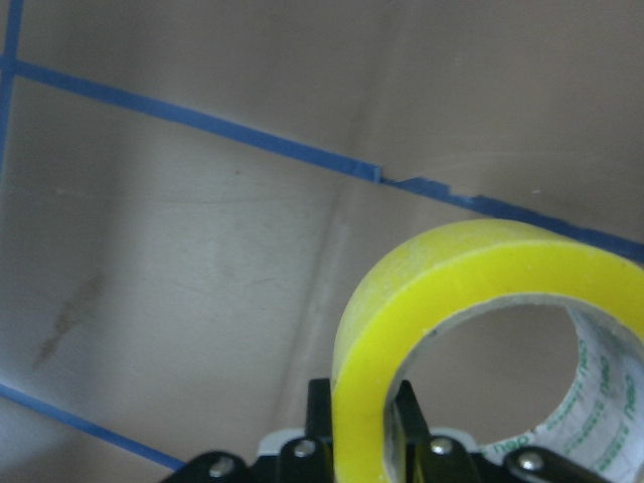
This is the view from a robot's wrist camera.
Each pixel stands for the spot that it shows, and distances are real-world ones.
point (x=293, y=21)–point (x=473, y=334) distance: 21.0 cm
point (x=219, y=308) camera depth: 30.5 cm
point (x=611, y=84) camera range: 24.0 cm
